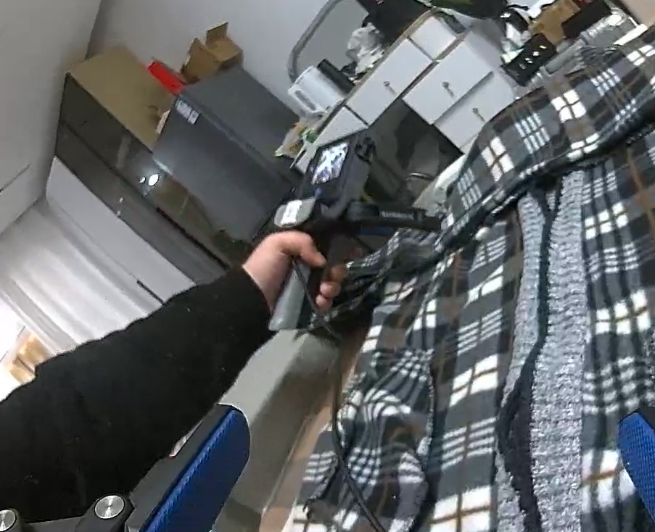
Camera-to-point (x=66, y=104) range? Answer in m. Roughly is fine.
2.31 metres
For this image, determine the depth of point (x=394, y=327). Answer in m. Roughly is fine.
0.41 metres
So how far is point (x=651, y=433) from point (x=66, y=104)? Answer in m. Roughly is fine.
3.00 metres
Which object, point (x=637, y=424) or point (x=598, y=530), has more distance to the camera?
Point (x=598, y=530)
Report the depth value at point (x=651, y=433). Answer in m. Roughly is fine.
0.08 metres
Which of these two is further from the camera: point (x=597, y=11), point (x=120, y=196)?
Point (x=120, y=196)
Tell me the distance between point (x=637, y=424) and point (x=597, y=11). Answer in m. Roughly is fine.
1.31 metres
